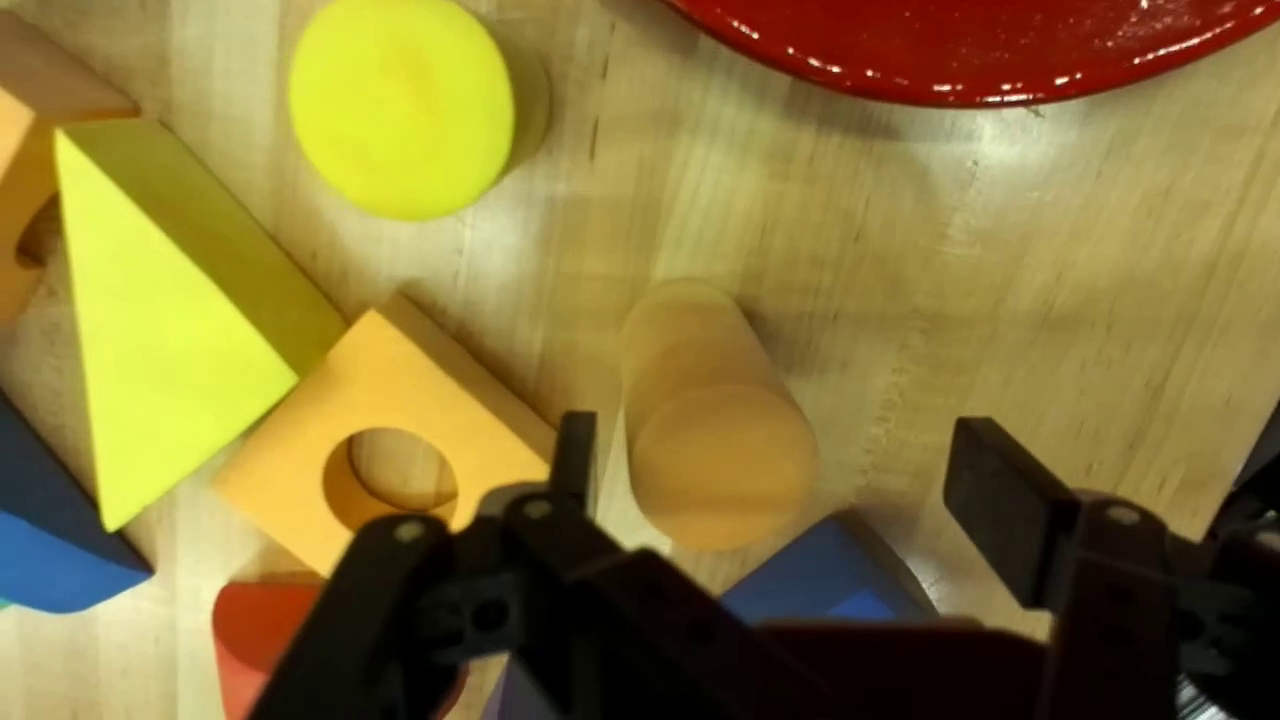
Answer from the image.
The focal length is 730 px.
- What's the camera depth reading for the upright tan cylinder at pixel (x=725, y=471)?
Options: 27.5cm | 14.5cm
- 14.5cm
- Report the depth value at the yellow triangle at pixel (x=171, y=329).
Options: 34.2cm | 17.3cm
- 17.3cm
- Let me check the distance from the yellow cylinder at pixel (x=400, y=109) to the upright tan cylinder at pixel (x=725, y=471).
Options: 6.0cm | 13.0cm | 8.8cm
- 8.8cm
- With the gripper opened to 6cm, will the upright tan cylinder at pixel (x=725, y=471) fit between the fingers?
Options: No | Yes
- Yes
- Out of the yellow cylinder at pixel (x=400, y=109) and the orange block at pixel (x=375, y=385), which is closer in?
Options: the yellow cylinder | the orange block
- the yellow cylinder
